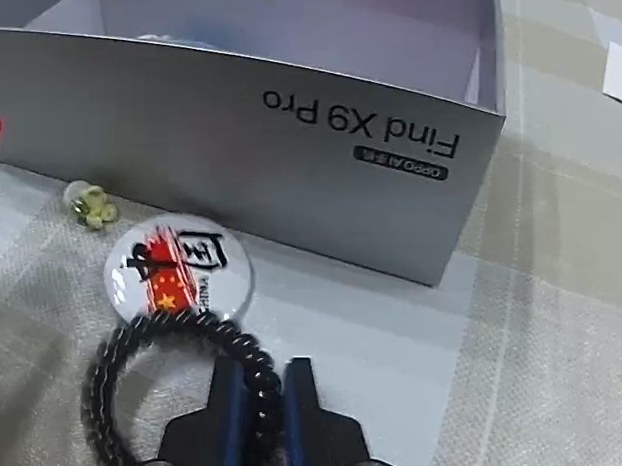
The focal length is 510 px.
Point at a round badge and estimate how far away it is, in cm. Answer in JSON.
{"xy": [177, 261], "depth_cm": 14.6}
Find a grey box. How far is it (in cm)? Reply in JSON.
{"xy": [297, 93], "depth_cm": 11.4}
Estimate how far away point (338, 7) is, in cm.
18.7
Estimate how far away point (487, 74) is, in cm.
13.1
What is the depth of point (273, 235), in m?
0.16
